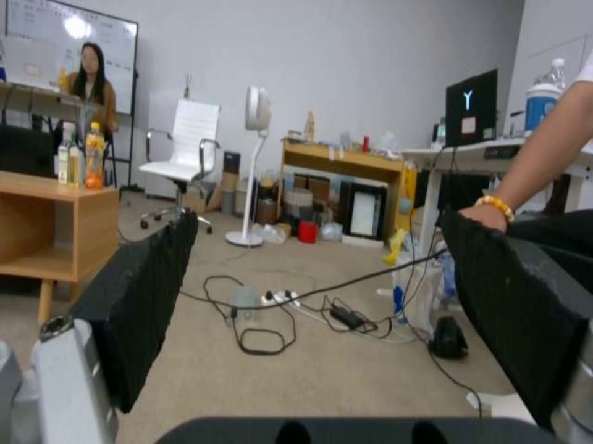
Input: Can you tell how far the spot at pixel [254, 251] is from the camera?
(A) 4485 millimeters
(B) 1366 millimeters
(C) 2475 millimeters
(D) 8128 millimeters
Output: (C) 2475 millimeters
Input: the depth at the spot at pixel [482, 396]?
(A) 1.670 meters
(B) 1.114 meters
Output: (B) 1.114 meters
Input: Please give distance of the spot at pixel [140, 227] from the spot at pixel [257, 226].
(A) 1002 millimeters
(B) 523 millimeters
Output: (A) 1002 millimeters
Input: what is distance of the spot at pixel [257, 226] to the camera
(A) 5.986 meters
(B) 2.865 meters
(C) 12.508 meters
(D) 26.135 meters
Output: (B) 2.865 meters
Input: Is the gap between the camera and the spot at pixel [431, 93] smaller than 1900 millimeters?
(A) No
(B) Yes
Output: (A) No
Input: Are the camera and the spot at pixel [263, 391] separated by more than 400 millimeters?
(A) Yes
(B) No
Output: (A) Yes
